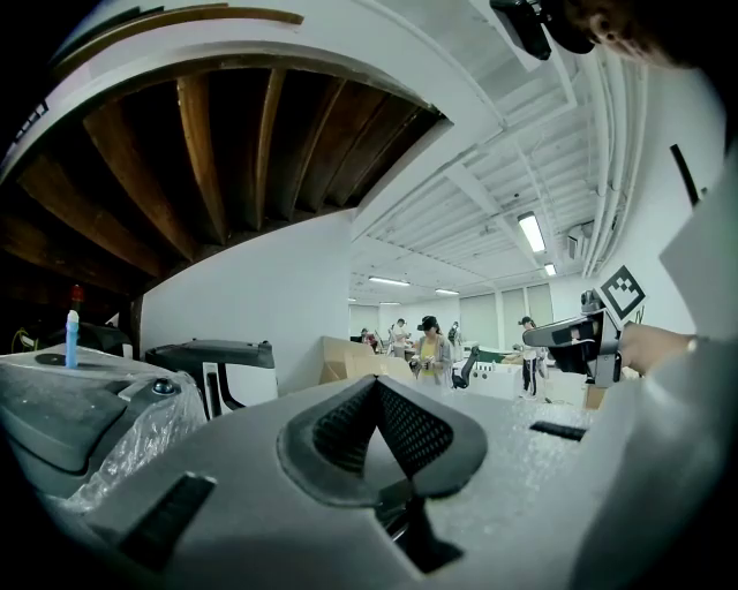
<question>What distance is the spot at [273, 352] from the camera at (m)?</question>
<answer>~1.23 m</answer>
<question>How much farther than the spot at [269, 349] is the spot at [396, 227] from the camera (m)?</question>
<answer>~1.42 m</answer>
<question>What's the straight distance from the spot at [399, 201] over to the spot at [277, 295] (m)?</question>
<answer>~1.35 m</answer>
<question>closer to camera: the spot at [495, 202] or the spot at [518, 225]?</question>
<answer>The spot at [495, 202]</answer>
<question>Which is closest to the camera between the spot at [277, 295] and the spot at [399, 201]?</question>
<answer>The spot at [277, 295]</answer>
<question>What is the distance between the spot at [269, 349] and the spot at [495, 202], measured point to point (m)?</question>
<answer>~2.48 m</answer>
